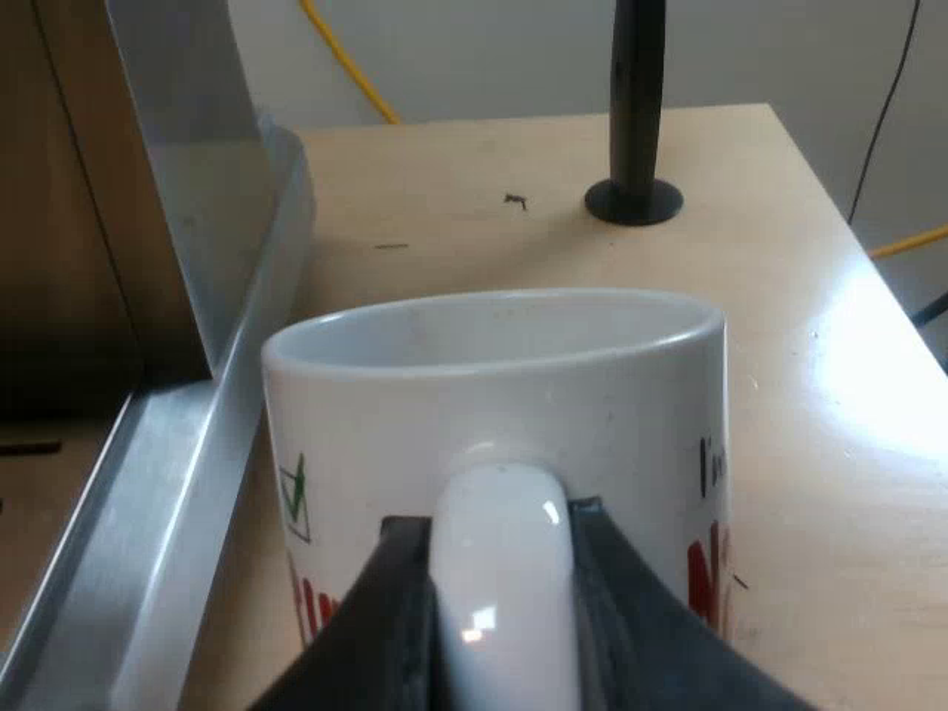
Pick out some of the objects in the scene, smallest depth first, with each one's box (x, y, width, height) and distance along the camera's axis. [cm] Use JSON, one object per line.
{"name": "black metal post", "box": [585, 0, 98, 225], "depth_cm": 45.6}
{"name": "yellow cable", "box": [299, 0, 101, 124], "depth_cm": 95.3}

